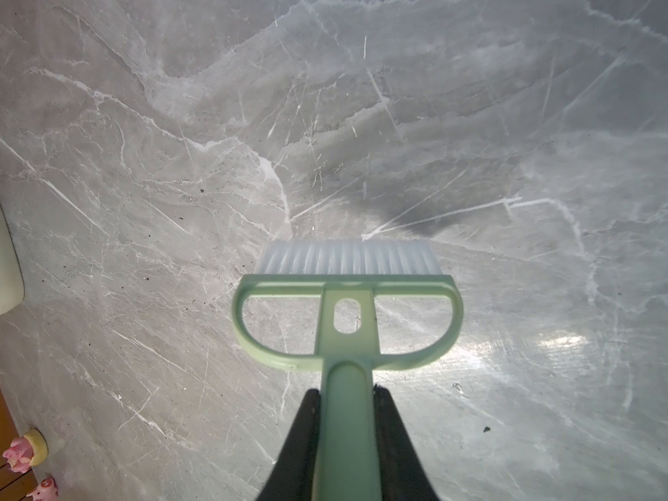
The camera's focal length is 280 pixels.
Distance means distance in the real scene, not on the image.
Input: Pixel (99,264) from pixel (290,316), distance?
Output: 26.5 centimetres
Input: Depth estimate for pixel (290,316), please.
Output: 24.2 centimetres
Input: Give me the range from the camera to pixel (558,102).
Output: 13.9 centimetres
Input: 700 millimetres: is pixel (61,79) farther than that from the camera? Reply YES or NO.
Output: NO
